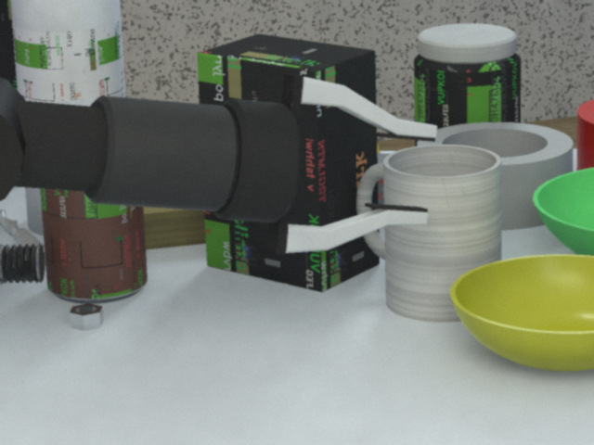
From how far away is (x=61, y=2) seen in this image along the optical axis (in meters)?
1.423

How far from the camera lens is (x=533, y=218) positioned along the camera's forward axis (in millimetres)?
1466

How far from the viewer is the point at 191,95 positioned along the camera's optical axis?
4408mm

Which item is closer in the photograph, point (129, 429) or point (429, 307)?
point (129, 429)

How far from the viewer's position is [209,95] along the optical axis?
1367 mm

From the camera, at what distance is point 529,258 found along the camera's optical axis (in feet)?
4.236

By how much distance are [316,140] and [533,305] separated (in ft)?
0.567

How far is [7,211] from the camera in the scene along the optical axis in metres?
1.541

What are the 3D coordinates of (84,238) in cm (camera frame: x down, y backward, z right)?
(1.0, -133.0, -13.6)

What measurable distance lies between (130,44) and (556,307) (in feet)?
10.228

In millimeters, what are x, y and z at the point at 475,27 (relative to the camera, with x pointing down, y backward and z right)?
(-151, -1606, 138)

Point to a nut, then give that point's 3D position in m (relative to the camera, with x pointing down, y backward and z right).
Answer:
(86, 316), at (0.059, -1.300, -0.131)

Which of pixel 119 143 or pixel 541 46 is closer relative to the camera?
pixel 119 143

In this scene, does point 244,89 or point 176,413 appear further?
point 244,89

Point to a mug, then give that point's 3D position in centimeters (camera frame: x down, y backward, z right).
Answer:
[447, 229], at (0.4, -127.7, 9.3)

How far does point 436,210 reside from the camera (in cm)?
127.4

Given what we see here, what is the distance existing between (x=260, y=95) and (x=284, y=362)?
0.194 m

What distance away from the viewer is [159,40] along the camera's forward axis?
14.269 feet

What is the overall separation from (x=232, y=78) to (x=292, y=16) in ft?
10.169
